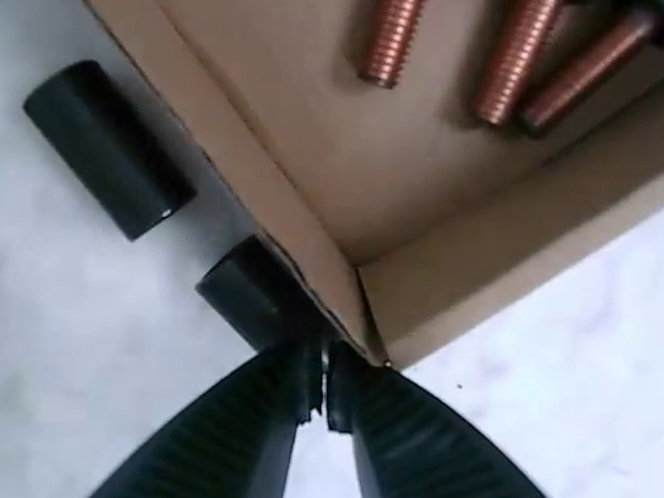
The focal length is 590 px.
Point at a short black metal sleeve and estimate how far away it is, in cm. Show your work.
Location: (79, 109)
Edge pixels: (76, 173), (142, 121)
Apparent size = sqrt((142 - 76)**2 + (173 - 121)**2) = 84 px
Actual size ~ 1.8 cm
Distance from the camera = focal length * actual size / apparent size = 590 * 1.8 / 84 = 12.6 cm
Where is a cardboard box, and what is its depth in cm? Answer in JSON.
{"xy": [416, 218], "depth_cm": 15.1}
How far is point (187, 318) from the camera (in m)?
0.151
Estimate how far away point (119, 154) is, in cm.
12.7
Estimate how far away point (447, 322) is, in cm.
11.9
